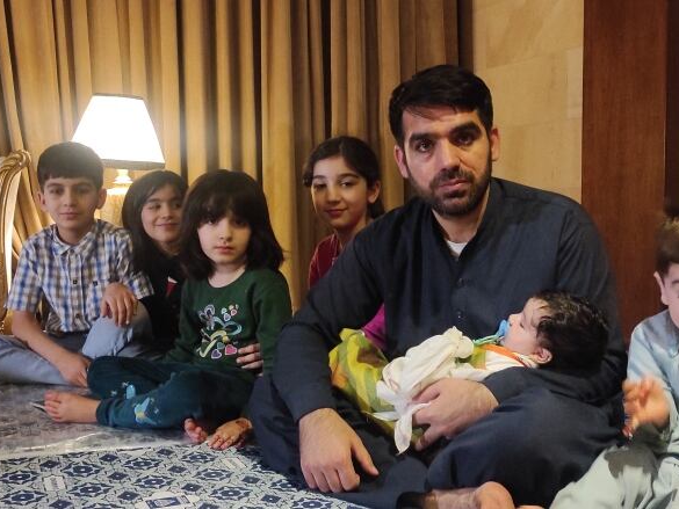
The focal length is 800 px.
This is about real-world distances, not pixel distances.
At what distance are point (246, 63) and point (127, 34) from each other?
0.55 meters

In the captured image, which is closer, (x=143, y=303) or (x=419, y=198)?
(x=419, y=198)

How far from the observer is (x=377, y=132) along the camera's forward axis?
4026 millimetres

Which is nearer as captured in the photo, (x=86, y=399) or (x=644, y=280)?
(x=86, y=399)

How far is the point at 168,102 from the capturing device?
3.67m

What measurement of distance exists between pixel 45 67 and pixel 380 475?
2683mm

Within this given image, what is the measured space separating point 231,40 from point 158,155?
81 cm

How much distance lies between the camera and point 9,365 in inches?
96.6

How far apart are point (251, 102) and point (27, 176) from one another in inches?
41.9

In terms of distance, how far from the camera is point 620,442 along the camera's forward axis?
1.44 meters

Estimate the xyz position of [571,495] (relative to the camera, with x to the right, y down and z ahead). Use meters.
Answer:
(0.38, 0.40, 1.31)

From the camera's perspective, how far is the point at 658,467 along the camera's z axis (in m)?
1.38

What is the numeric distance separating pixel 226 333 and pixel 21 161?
1.50m

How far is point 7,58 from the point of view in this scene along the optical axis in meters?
3.41

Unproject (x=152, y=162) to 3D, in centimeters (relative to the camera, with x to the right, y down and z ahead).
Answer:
(-76, -37, 325)

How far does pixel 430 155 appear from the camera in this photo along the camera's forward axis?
164 centimetres

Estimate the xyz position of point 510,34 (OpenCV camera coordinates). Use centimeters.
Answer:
(80, -103, 373)

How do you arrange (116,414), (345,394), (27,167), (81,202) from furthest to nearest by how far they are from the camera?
1. (27,167)
2. (81,202)
3. (116,414)
4. (345,394)

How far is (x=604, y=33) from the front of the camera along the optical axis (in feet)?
8.98

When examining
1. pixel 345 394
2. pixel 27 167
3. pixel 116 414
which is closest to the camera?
pixel 345 394

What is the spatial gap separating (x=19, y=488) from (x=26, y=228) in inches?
84.7

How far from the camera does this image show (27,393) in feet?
7.74

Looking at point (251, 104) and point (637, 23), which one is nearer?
point (637, 23)
